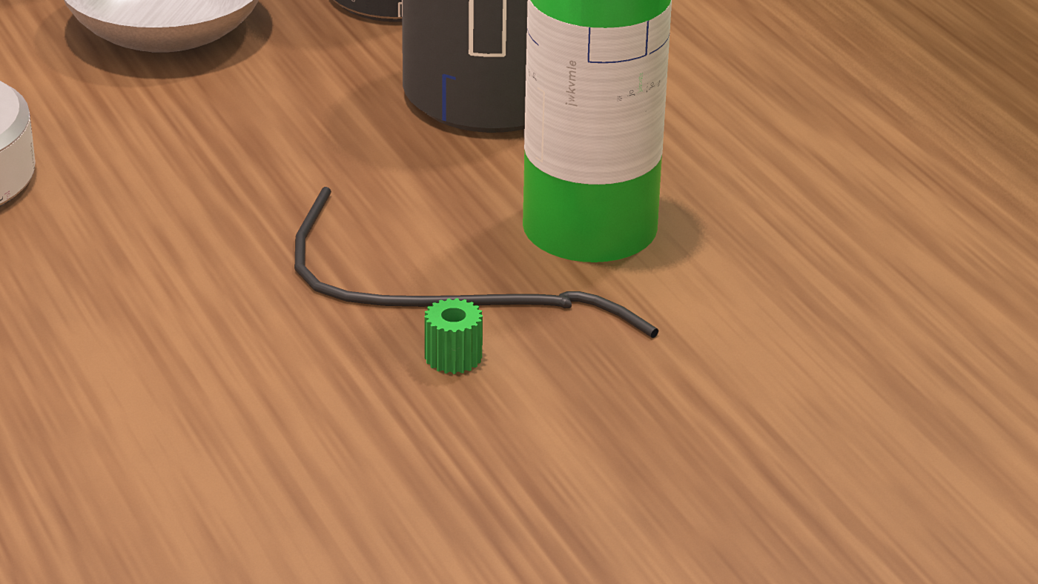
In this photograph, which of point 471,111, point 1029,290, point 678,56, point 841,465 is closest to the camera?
point 841,465

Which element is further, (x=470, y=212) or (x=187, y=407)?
(x=470, y=212)

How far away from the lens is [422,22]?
1109mm

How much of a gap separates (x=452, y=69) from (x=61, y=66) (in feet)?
0.671

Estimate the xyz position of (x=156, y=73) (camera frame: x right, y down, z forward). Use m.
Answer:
(-0.177, -0.107, 1.173)

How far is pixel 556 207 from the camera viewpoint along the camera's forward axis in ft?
3.392

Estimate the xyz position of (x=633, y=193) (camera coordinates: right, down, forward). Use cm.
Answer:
(4.9, -4.2, 103.0)

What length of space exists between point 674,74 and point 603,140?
0.182 m

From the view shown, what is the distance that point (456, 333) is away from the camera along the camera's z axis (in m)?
0.965

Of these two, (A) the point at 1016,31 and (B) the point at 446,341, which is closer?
(B) the point at 446,341

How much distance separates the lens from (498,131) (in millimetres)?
1131

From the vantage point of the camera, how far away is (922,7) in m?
1.245

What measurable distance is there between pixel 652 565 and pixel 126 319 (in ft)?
0.854

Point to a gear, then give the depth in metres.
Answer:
[453, 336], 0.965 metres

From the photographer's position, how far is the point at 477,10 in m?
1.090

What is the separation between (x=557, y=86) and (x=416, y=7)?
0.133 meters

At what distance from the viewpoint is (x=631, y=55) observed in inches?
38.94

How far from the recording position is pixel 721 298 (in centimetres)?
102.4
